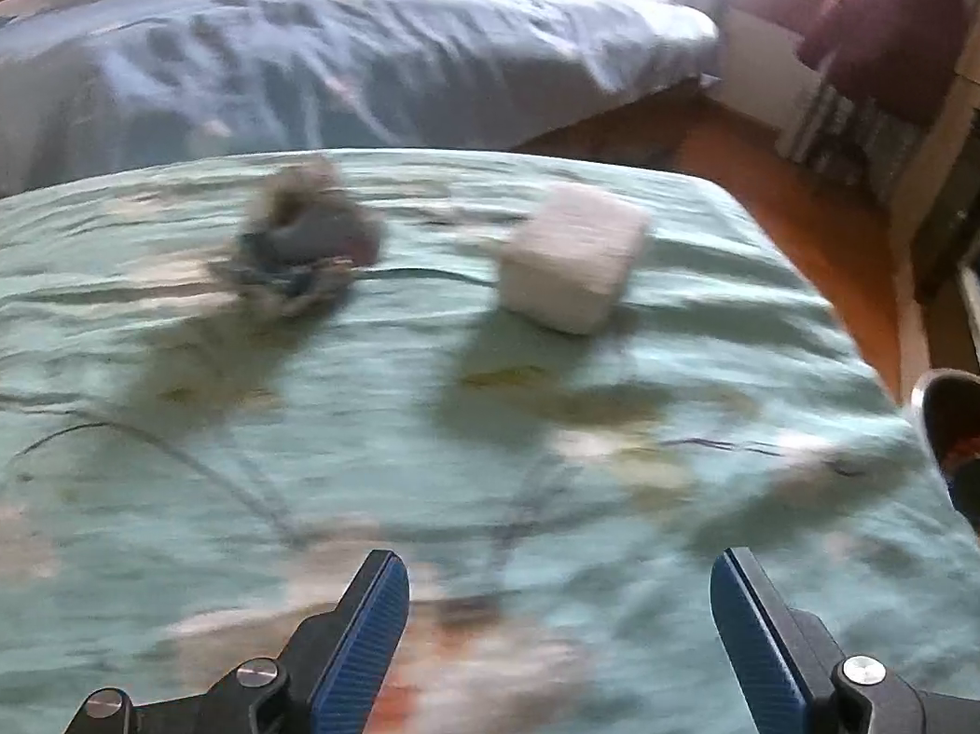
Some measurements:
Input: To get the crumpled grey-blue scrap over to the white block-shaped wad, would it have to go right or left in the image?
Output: Right
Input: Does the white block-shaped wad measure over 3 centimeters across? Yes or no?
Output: Yes
